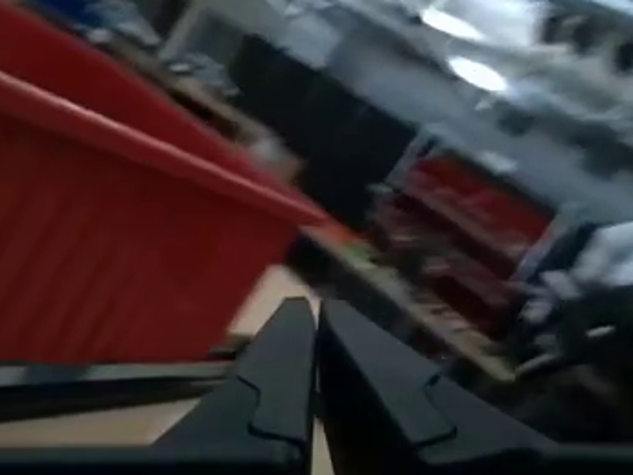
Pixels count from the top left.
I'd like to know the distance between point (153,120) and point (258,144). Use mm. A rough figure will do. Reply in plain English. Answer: It comes to 2926 millimetres.
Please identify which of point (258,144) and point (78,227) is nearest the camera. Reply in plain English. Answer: It's point (78,227).
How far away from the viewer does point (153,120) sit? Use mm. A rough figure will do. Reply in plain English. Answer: Point (153,120) sits about 781 millimetres away.
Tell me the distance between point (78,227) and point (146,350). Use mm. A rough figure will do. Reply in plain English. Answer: I'd say 197 millimetres.
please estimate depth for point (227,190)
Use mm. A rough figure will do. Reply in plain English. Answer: I'd estimate 484 millimetres.
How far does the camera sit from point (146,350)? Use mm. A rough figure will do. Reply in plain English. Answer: It's roughly 563 millimetres from the lens.
